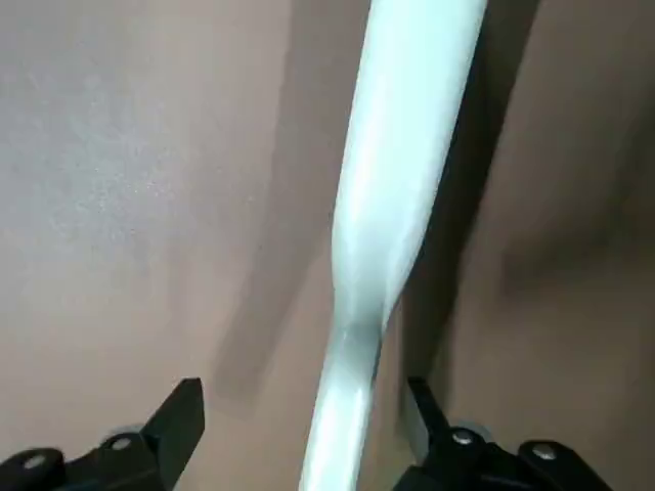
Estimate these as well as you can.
The range from the camera to the surface at [230, 275] is 22.5 centimeters.
Of the two, the surface at [598, 429] and the surface at [227, 143], the farther is the surface at [598, 429].
The depth offset of the surface at [203, 244] relative to the surface at [348, 258] is 6.1 centimeters.
A string stretched from the surface at [4, 182] to the surface at [598, 429] would measure 37.5 centimeters.
